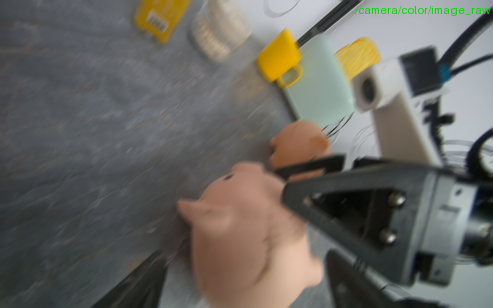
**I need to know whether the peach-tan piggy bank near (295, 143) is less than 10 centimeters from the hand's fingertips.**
Nope

